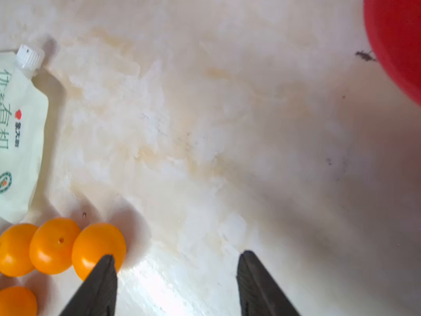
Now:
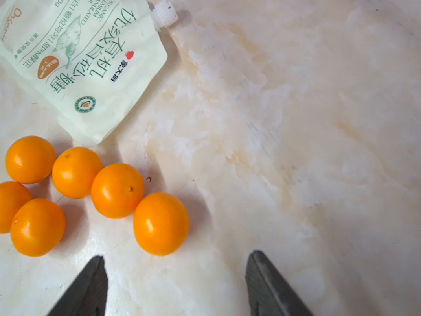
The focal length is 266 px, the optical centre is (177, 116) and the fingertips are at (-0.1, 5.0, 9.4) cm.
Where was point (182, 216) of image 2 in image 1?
[112, 236]
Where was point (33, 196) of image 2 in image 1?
out of view
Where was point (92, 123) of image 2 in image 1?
[15, 196]
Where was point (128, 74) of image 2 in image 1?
[25, 133]
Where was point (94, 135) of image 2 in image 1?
[21, 207]
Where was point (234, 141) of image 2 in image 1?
[135, 139]
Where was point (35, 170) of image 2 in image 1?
out of view
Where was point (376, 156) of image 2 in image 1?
[245, 83]
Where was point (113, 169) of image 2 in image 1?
[40, 232]
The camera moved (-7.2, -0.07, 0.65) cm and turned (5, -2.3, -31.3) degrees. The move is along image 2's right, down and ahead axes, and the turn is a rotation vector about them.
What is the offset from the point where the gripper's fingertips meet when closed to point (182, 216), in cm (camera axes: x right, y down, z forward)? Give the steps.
Match in image 1: (112, 236)
Lens distortion: small
Without the rotation = (112, 236) rotated by (-5, 2.3, 31.3) degrees = (60, 211)
Parallax in x = 60 - 182 = -122 px
Pixels from centre = 60 - 177 = -117 px
Depth = (focal length * move right - pixels from centre * move ahead) / parallax = (266 * (-7.2) - (-117) * 0.65) / (-122) = (-1915.2 - (-76.05)) / (-122) = -1839.15 / (-122) = 15.1 cm
Right of the camera: about 0.3 cm
Down from the camera: about 5.3 cm
Offset = (right, down, depth) - fingertips = (0.3, 5.3, 15.1) - (-0.1, 5.0, 9.4) = (0.4, 0.3, 5.7) cm
Would closing now pinch that exact spot? no
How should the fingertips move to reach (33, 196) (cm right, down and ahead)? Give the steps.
Match in image 1: out of view, so can't triangulate
Depth by eye: about 20.3 cm
Right of the camera: about -11.0 cm
Down from the camera: about 5.8 cm
Offset = (right, down, depth) - fingertips = (-11.0, 5.8, 20.3) - (-0.1, 5.0, 9.4) = (-10.9, 0.8, 10.9) cm
Would closing now pinch that exact spot? no
